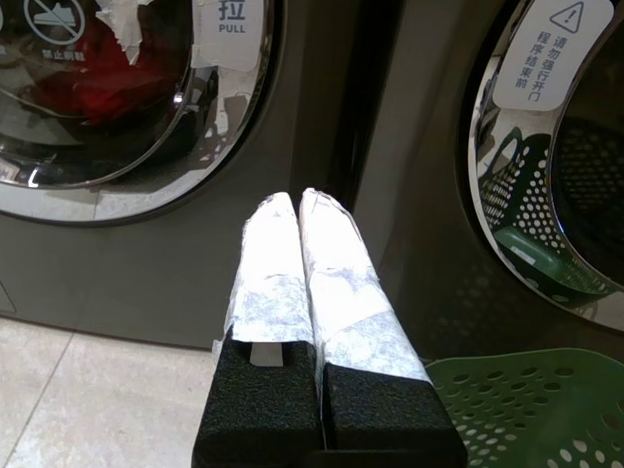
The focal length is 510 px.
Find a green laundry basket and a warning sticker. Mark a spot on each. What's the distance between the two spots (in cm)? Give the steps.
Green laundry basket: pixel (568, 426), depth ≈ 59.2 cm
Warning sticker: pixel (568, 17), depth ≈ 34.7 cm
Offset across the image ≈ 41.2 cm
Depth offset = 59.2 − 34.7 = 24.5 cm
Straight-line distance = √(offset across the image² + depth offset²) = √(41.2² + 24.5²) = 47.9 cm
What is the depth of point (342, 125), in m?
0.527
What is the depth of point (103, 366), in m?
0.836
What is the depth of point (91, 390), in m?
0.808
